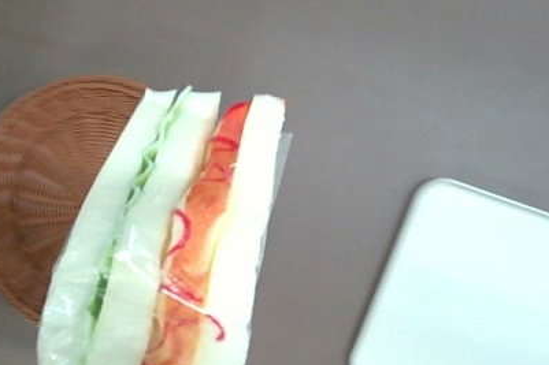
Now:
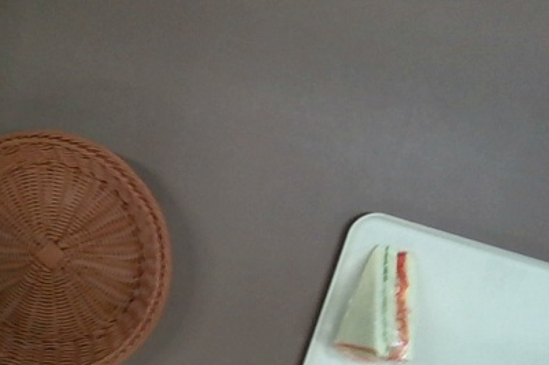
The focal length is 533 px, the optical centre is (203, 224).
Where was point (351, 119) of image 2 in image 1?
[424, 78]
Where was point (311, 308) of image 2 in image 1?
[371, 277]
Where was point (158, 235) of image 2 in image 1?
hidden
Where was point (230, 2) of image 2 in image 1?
out of view
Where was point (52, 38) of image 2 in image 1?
out of view
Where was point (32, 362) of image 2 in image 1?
hidden
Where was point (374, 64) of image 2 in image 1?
[453, 20]
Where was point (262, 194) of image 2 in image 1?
[325, 155]
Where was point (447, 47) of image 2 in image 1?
[533, 3]
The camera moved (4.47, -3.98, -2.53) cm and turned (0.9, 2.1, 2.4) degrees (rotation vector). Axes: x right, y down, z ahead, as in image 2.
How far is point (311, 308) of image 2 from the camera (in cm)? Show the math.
Same point in image 1: (371, 277)
Lens distortion: small
With the camera's turn undone = (371, 277) rotated by (-0.9, -2.1, -2.4) degrees = (352, 278)
Disparity in x = 352 − 311 = 41 px
Pixels from centre = 352 − 203 = 149 px
Depth = (focal length × move right − pixels from centre × move ahead) / disparity = (533 × 4.47 − 149 × (-2.53)) / 41 = (2382.51 − (-376.97)) / 41 = 2759.48 / 41 = 67.3 cm
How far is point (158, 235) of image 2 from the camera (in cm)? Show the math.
Same point in image 1: hidden, so can't triangulate
Depth by eye ≈ 59.4 cm
